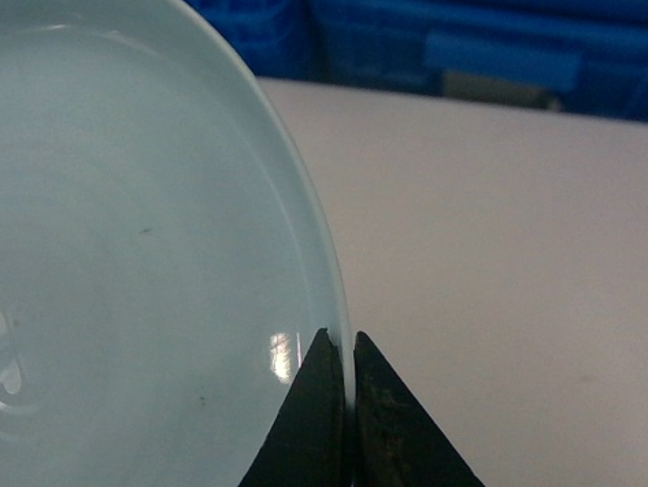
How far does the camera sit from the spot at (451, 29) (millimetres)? Looks like 403mm.
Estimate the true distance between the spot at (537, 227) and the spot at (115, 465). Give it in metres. The distance is about 0.309m.
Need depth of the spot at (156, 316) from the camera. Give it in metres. 0.119m or so.
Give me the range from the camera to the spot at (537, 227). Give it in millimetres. It's about 361mm away.
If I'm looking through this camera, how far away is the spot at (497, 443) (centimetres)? About 29.4cm.
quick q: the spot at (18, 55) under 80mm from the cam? No
